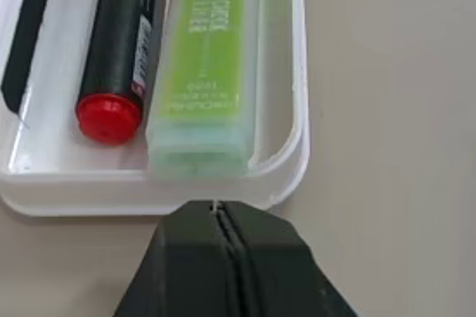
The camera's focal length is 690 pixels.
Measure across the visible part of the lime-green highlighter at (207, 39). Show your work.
Physical size: about 2.5 cm
Endpoints: (164, 38), (256, 42)
Size in the image = sqrt((256 - 164)^2 + (42 - 38)^2) = 92 px
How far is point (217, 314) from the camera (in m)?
0.068
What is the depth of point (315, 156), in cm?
18.5
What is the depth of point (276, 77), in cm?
19.8
